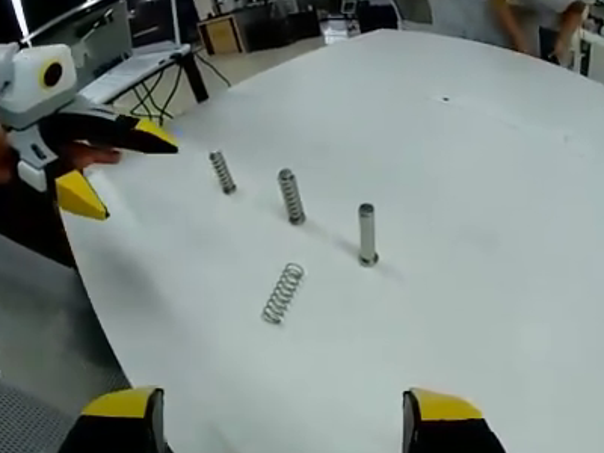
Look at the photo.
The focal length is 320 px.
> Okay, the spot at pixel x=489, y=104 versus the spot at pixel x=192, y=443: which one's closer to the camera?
The spot at pixel x=192, y=443 is closest.
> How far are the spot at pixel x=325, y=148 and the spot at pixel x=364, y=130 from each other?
Looks like 69 millimetres.
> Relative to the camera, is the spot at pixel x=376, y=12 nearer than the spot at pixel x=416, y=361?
no
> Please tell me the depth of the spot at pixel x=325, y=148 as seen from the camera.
I'd estimate 417 millimetres.
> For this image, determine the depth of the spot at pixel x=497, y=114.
It's about 431 millimetres away.
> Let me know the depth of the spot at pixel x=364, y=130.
Maybe 435 millimetres.
